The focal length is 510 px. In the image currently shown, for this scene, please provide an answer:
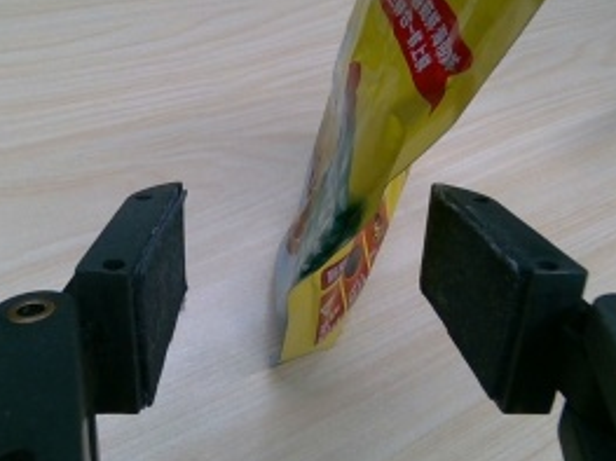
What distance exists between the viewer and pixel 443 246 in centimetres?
10.5

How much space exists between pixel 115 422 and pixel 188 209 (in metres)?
0.09

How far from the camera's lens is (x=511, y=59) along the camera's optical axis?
13.68 inches

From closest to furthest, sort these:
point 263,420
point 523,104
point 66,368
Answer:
1. point 66,368
2. point 263,420
3. point 523,104

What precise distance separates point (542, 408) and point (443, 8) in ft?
0.23

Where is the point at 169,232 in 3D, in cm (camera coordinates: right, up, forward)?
(-2.6, 0.0, 9.4)

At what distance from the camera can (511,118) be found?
30.2 cm

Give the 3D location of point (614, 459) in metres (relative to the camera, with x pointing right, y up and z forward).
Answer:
(0.040, -0.030, 0.069)

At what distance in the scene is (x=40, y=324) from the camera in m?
0.07

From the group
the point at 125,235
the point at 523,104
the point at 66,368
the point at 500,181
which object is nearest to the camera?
the point at 66,368

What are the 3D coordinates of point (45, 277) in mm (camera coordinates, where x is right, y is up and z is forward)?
(-96, -17, 179)

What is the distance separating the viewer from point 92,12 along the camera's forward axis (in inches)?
11.57

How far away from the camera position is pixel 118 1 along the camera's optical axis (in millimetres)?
308

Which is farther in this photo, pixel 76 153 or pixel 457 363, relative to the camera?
pixel 76 153

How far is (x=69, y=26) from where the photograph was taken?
280mm

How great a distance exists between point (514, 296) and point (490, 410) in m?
0.12

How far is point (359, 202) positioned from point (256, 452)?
0.307 feet

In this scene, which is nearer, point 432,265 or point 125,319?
point 125,319

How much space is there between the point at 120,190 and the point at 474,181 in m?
0.17

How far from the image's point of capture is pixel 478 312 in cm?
9.2

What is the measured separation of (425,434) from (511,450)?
29mm

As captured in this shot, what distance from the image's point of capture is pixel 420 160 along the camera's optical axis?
0.26 metres

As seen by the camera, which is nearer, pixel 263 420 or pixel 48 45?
pixel 263 420
